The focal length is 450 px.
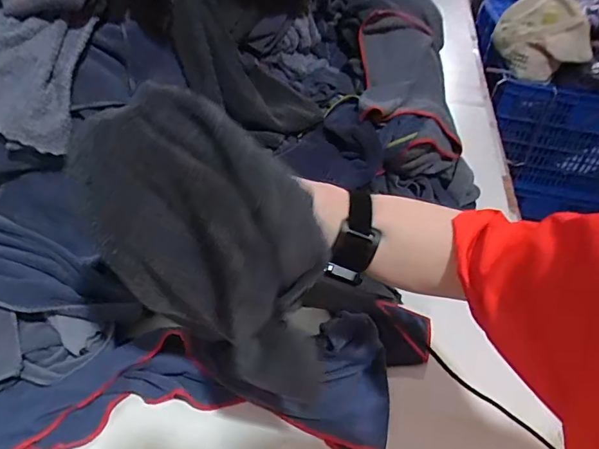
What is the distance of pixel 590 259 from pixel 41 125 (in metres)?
0.556

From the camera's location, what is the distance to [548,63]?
1.199 m

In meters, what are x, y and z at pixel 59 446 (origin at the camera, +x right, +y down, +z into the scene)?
(-0.249, 0.231, 0.477)

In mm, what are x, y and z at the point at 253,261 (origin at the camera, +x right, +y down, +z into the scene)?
(-34, 28, 340)

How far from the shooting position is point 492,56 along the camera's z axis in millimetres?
1277

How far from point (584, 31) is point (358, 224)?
1163mm

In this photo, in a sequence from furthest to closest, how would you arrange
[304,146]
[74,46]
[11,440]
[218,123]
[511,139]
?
[511,139] → [304,146] → [74,46] → [11,440] → [218,123]

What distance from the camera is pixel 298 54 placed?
798 millimetres

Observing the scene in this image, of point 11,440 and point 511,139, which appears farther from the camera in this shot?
point 511,139

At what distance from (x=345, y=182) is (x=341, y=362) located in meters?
0.297

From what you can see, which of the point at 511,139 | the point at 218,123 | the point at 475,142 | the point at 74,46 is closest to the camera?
the point at 218,123

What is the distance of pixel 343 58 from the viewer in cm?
90.7

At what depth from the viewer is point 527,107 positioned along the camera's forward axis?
1.288 metres

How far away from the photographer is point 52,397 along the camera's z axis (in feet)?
1.659

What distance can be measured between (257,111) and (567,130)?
1070mm

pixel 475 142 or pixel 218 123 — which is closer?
pixel 218 123

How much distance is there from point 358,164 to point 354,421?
0.376 meters

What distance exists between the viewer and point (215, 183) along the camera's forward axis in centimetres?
32.3

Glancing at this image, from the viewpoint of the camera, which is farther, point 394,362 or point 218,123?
point 394,362

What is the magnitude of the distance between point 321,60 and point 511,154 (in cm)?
84.3

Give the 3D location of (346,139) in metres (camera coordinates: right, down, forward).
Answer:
(0.073, -0.132, 0.703)

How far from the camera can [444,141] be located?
0.705 metres

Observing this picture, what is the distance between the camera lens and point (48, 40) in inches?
20.58
